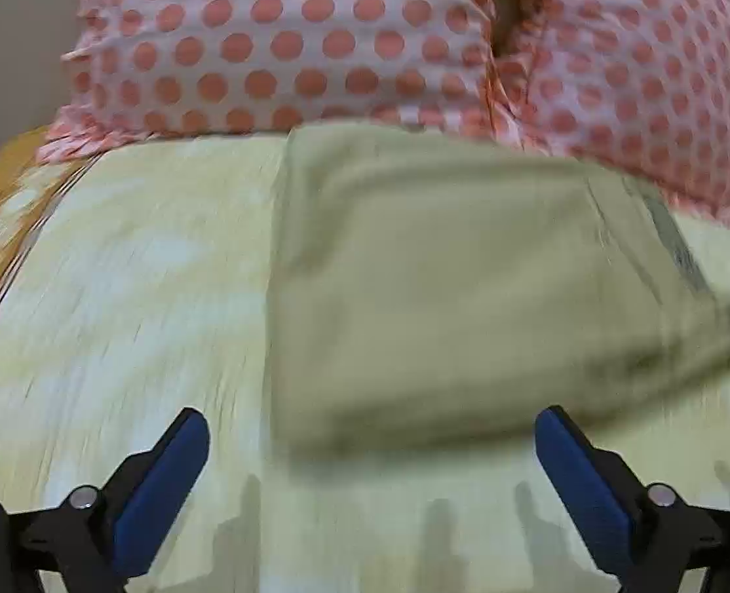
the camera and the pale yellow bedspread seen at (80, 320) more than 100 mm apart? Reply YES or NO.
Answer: YES
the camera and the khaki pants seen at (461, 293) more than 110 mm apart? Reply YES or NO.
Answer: YES
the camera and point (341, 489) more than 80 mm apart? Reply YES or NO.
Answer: YES
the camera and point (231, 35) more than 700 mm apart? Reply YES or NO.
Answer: NO
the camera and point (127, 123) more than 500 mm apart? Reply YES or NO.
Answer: NO
